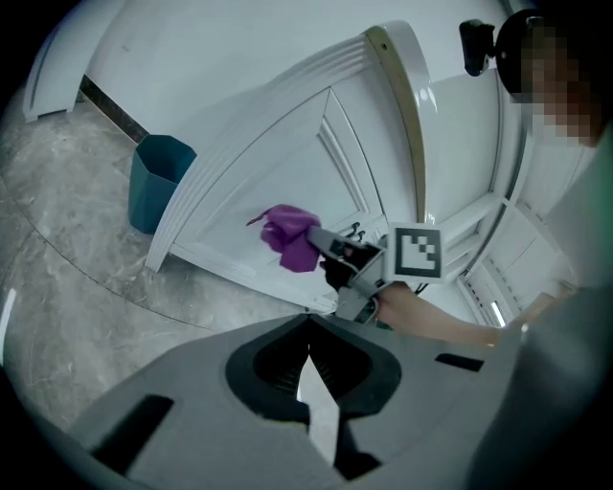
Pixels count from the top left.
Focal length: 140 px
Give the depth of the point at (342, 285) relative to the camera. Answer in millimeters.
191 millimeters.

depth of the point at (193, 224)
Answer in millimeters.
263 millimeters.

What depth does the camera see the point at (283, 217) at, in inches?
9.1 inches.

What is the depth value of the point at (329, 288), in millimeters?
604 millimeters.

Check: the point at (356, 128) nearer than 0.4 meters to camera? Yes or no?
Yes.

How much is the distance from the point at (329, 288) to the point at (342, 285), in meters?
0.437 meters.

